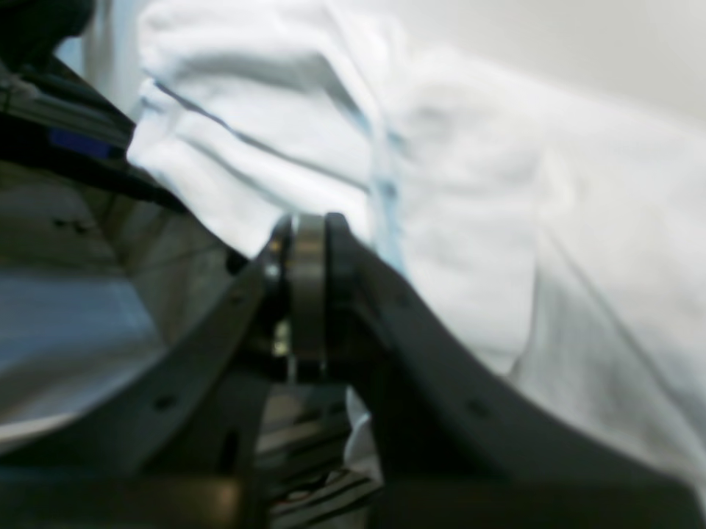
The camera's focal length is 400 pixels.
[request] Please estimate how far pixel 176,117 lies from pixel 511,173. Measure in cm. Round it. Format: JSON
[reply] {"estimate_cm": 36}
[request] what is distance of pixel 447,76 to the camera
Measure in cm. Round it. Format: JSON
[reply] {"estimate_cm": 24}
[request] From this vantage point, how far off is pixel 205,98, in cm? Round it. Format: JSON
[reply] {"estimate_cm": 39}
